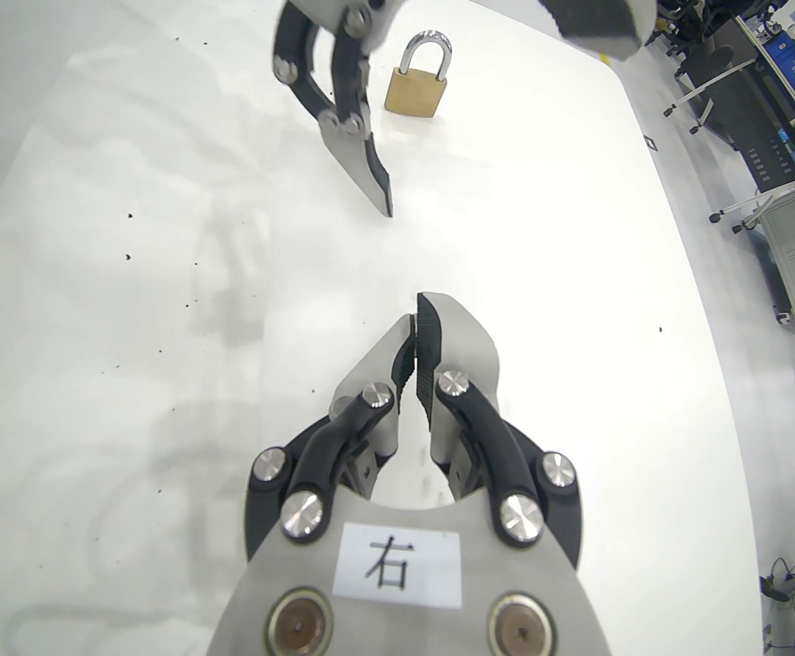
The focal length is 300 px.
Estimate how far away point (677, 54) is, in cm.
292.2
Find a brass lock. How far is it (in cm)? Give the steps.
Position in the image: (418, 90)
Endpoints: (396, 67), (446, 80)
Apparent size = sqrt((446 - 396)^2 + (80 - 67)^2) = 52 px
True size ≈ 4.1 cm
Distance from the camera = focal length * true size / apparent size = 300 * 4.1 / 52 = 23.7 cm
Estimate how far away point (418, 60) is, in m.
0.288
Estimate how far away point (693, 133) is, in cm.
225.8
